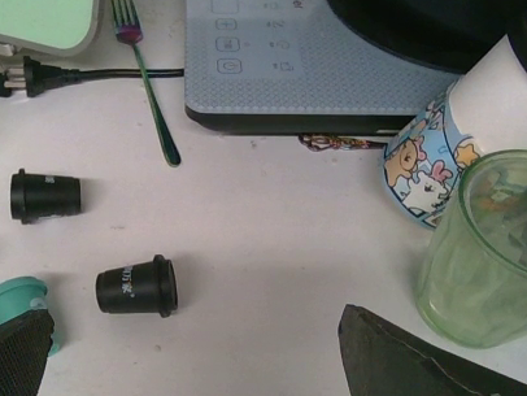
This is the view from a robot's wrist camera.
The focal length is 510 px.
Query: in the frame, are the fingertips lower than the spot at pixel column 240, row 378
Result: no
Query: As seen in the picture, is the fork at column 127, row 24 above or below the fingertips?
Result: above
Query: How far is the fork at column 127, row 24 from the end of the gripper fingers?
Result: approximately 15.5in
